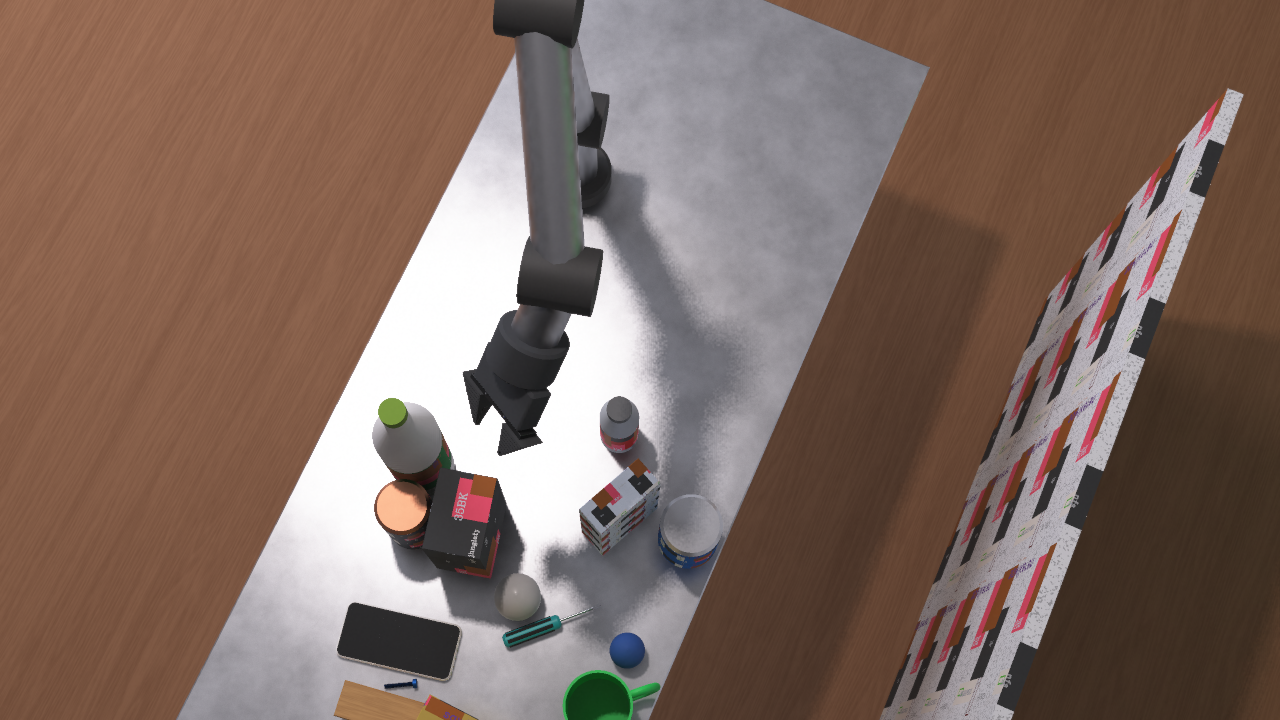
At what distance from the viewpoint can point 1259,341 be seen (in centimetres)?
272.5

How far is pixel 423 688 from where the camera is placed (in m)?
1.929

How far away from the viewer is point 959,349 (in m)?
2.713

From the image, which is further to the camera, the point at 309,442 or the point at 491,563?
the point at 309,442

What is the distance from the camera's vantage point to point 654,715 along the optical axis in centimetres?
254.7

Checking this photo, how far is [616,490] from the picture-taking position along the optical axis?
1826 mm

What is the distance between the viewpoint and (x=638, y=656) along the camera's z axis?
190.7cm

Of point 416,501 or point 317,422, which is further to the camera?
point 317,422

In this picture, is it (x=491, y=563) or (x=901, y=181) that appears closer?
(x=491, y=563)

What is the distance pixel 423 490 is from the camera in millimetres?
1871

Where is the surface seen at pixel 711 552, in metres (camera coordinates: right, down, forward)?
(0.085, 0.228, 1.901)

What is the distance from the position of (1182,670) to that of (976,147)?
0.946 m

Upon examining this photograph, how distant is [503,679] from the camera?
193.4cm

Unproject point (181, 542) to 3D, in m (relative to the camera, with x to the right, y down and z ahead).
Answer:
(-0.746, 0.297, 2.608)

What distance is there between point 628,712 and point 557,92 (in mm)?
824

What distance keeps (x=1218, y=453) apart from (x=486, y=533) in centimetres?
142.2

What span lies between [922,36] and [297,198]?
1.141m
